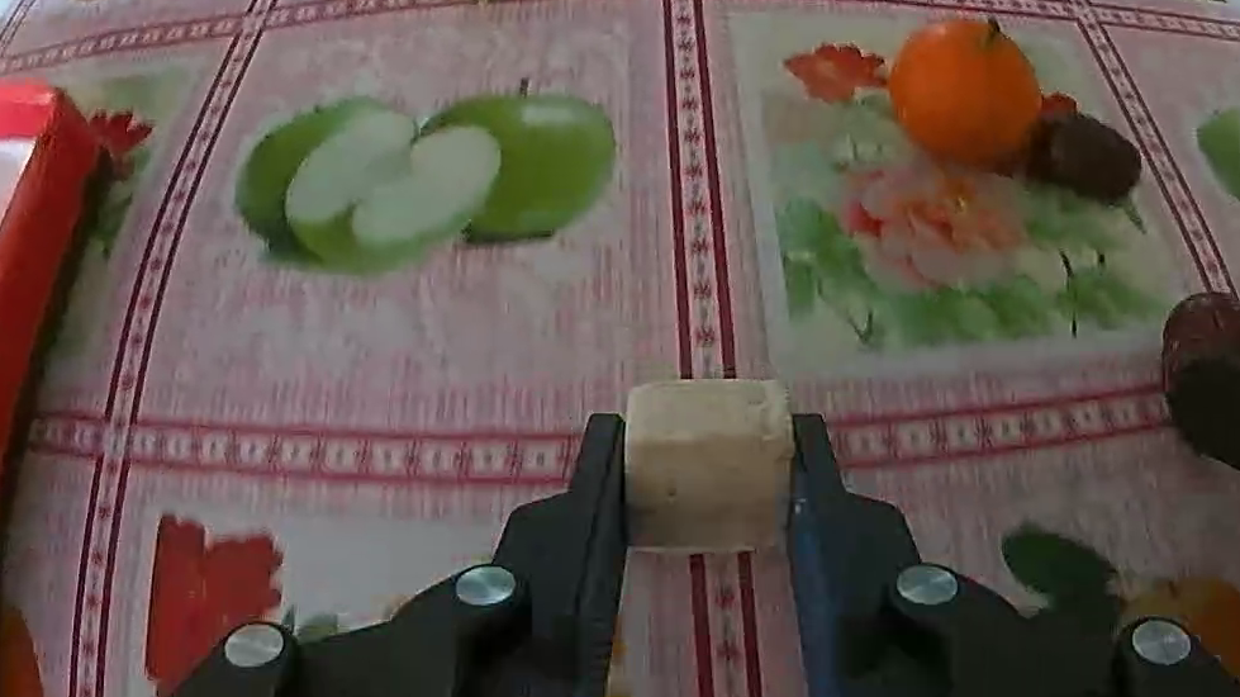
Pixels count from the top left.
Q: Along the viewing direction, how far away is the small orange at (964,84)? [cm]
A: roughly 15.4 cm
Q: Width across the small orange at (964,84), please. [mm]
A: roughly 34 mm
